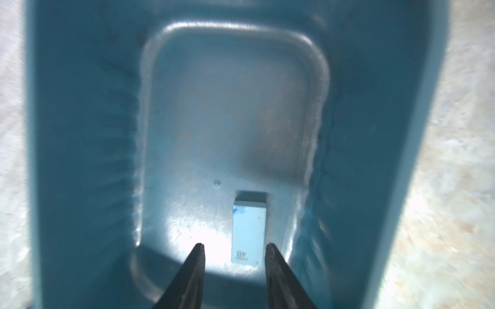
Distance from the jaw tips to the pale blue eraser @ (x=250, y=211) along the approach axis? 3.3 centimetres.
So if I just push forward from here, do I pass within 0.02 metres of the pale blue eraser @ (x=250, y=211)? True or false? True.
